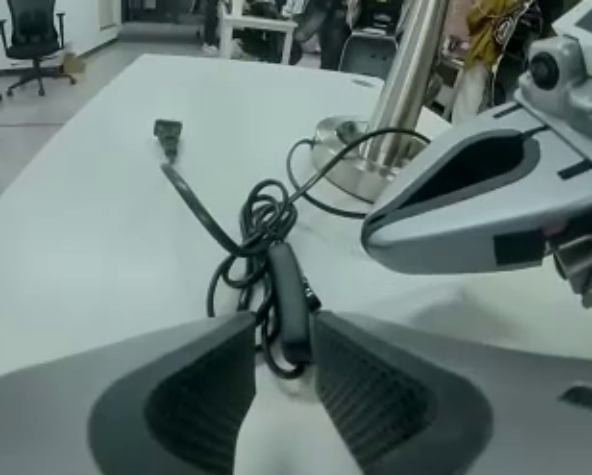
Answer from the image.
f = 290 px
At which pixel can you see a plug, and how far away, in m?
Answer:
[170, 133], 0.246 metres
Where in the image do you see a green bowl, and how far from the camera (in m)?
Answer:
No green bowl in this image
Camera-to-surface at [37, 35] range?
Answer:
1.723 metres
